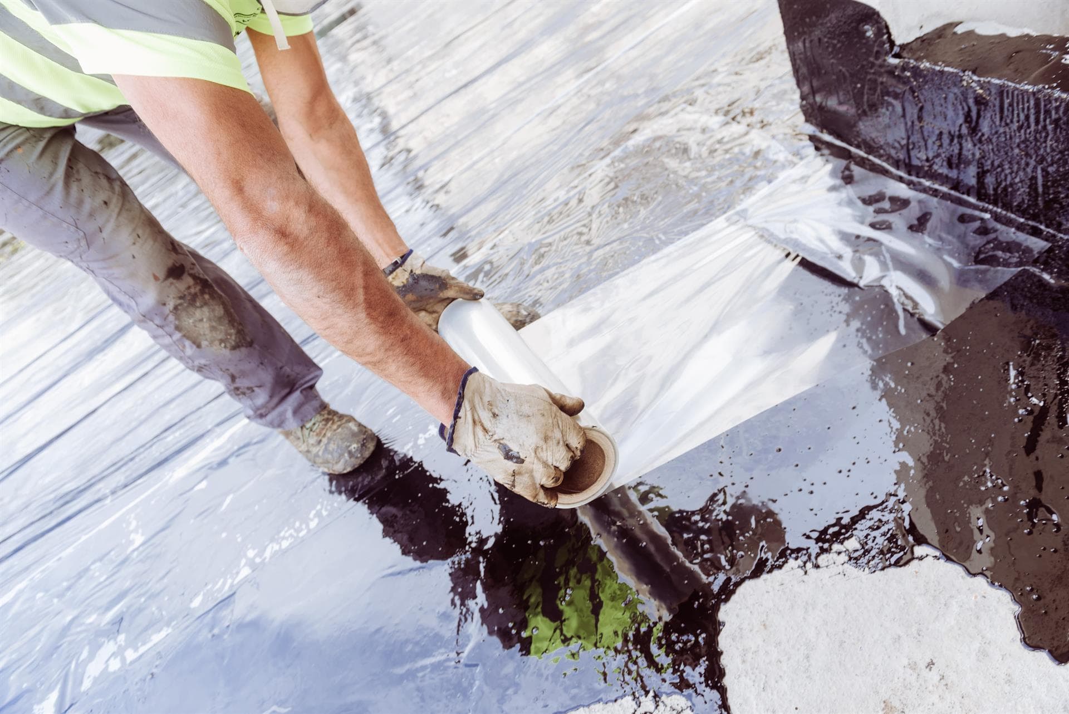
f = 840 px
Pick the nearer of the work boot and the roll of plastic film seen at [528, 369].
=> The roll of plastic film.
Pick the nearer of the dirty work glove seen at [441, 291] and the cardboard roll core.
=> The cardboard roll core.
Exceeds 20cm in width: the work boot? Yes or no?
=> No.
